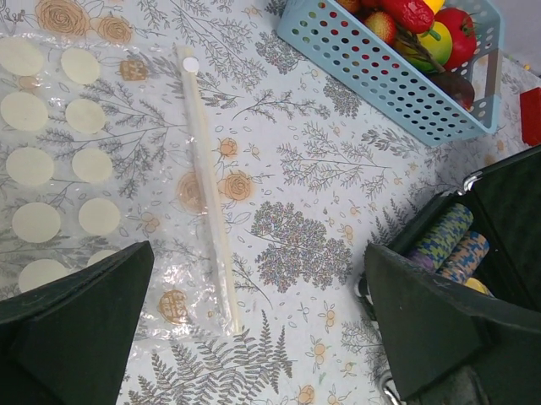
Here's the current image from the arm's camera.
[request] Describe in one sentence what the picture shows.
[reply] Two dark gripper fingers reach over a patterned cloth that holds a clear plastic sheet or bag with pale circles, a blue basket of fruit and vegetable shapes, and an open black case with colourful rolls inside.
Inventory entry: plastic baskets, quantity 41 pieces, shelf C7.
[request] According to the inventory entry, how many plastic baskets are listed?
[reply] The entry lists 41 pieces.
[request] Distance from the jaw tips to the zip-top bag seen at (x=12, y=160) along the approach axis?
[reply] 11.1 cm
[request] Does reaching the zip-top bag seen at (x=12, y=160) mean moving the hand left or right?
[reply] left
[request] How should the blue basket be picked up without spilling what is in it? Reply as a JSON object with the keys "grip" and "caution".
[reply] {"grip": "hold it by the rim or handle", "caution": "keep it level so the contents don't fall out"}
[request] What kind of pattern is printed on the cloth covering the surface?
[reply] Leaves, sprigs and flowers
